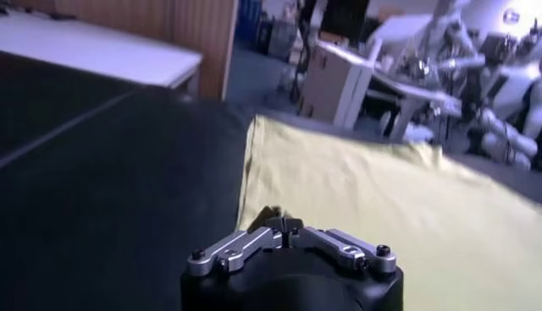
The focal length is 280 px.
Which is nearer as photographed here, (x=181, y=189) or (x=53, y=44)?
(x=181, y=189)

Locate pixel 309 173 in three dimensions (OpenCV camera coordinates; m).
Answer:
(0.063, 0.028, 0.462)

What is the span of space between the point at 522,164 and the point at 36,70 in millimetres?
2582

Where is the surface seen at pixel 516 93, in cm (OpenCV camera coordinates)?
(152.8, -39.4, 171.8)

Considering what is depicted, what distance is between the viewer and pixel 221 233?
1.011ft

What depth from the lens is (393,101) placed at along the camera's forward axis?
3977mm

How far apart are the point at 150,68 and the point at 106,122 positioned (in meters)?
0.408

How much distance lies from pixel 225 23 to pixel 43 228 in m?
0.969

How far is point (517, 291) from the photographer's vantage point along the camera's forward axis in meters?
0.332

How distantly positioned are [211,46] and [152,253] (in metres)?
1.036

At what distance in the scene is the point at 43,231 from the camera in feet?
0.844

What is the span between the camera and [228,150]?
0.472 metres

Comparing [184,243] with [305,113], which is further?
[305,113]

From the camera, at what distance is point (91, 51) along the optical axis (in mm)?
806

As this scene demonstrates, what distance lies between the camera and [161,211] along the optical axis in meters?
0.315

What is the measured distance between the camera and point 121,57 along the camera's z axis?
0.829m

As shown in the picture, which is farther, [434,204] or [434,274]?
[434,204]

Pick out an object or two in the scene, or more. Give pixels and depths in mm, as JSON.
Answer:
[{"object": "T-shirt", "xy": [381, 194], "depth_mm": 454}]
